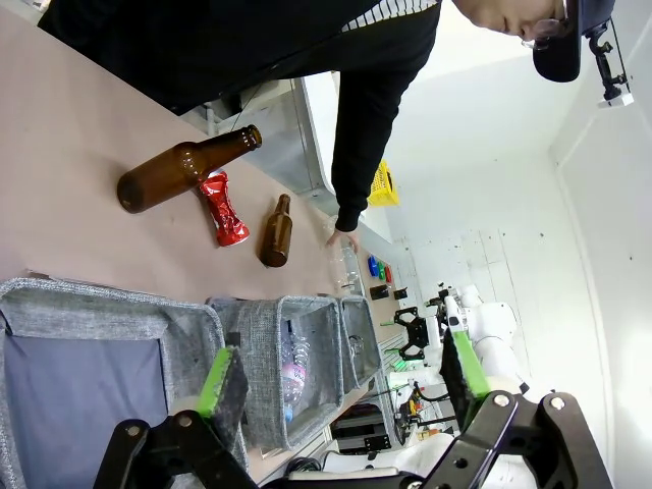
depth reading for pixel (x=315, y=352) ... 73.5 cm
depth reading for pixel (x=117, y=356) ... 34.0 cm
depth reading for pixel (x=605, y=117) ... 200.4 cm
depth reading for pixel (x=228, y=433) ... 10.8 cm
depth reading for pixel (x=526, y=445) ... 8.6 cm
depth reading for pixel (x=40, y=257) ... 28.4 cm
